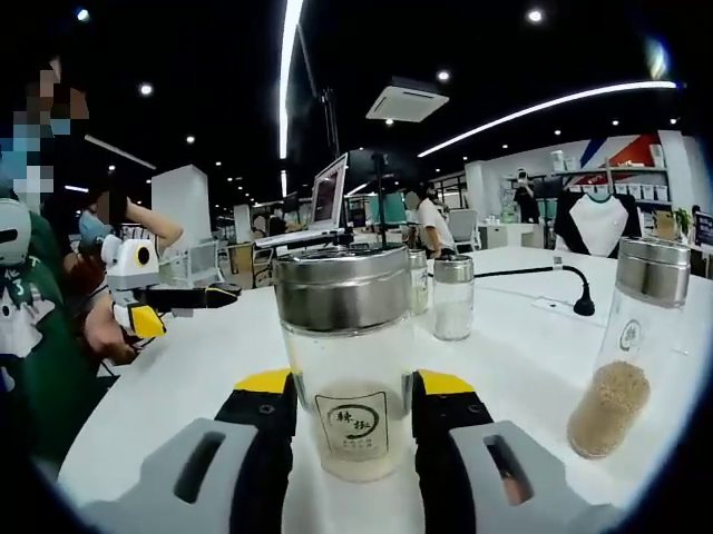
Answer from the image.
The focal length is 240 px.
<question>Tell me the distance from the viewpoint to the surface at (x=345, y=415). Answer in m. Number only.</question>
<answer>0.072</answer>
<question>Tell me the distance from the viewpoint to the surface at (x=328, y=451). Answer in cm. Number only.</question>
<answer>8.1</answer>
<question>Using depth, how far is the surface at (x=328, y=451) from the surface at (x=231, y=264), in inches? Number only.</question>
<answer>208.9</answer>
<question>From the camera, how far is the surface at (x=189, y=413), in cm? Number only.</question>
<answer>13.1</answer>
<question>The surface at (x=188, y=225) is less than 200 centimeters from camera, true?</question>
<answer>No</answer>
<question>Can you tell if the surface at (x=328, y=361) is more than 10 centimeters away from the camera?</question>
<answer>No</answer>
